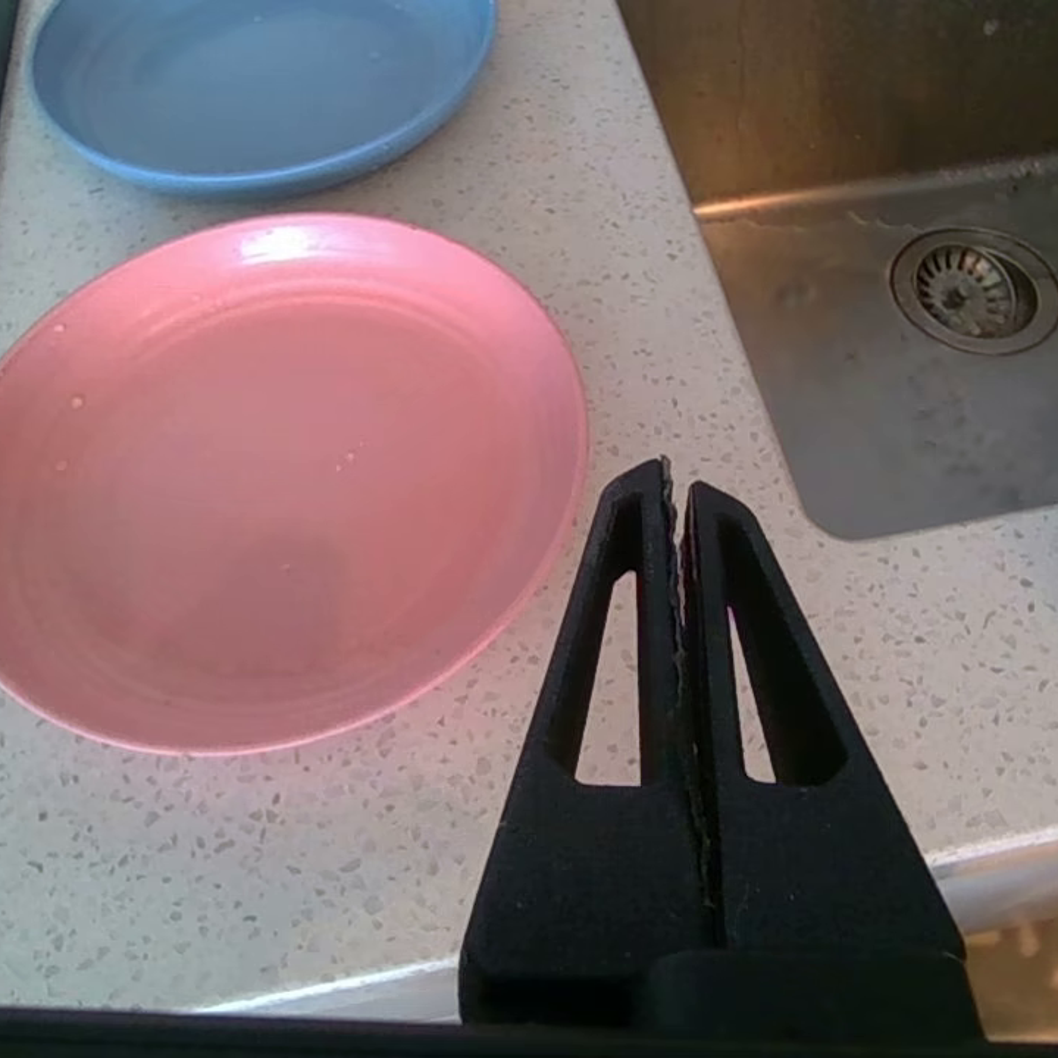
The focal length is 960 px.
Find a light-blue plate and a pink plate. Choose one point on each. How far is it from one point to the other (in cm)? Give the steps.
Light-blue plate: at (222, 97), depth ≈ 42.3 cm
Pink plate: at (260, 482), depth ≈ 31.5 cm
Gap in the image plane ≈ 18.6 cm
Depth gap = 42.3 - 31.5 = 10.8 cm
Distance = √(gap in the image plane² + depth gap²) = √(18.6² + 10.8²) = 21.5 cm
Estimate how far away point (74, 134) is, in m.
0.377
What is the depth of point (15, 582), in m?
0.285
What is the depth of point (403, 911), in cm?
25.2
